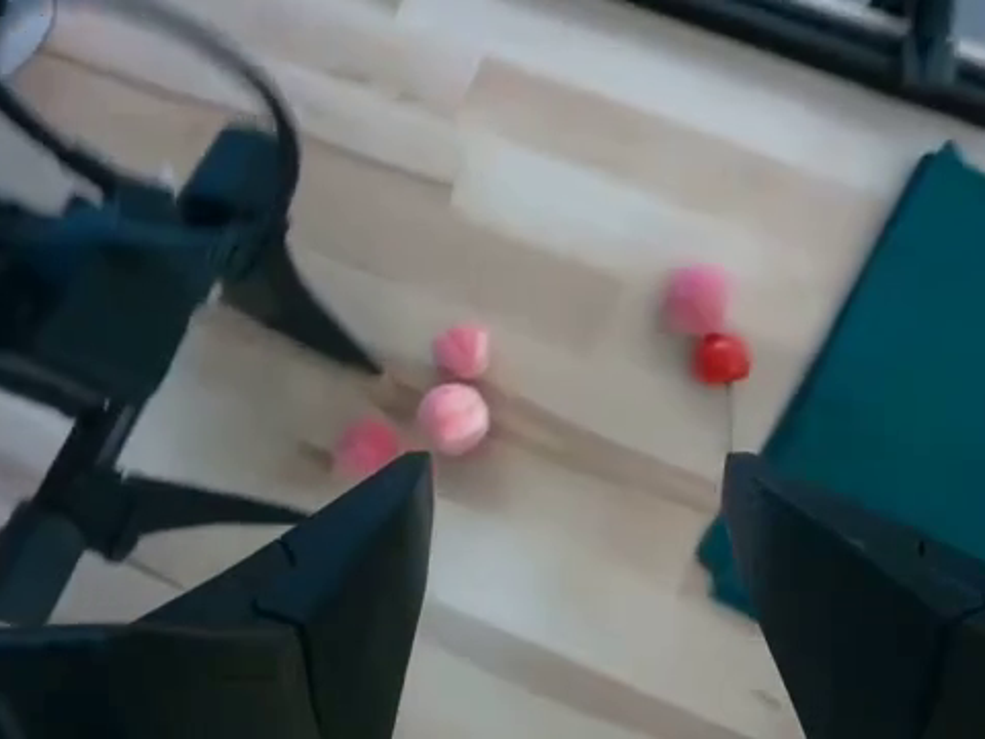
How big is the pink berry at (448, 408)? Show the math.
Actual span ~ 3.2 cm
Edge pixels: (435, 387), (473, 448)
Span in pixels = sqrt((473 - 435)**2 + (448 - 387)**2) = 72 px
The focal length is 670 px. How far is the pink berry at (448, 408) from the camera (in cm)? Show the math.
Depth = focal length * actual span / span in pixels = 670 * 3.2 / 72 = 29.8 cm
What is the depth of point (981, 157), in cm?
32.9
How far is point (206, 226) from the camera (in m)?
0.239
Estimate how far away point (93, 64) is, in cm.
35.9
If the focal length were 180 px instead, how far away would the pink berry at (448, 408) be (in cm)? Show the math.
Depth = focal length * actual span / span in pixels = 180 * 3.2 / 72 = 8.0 cm
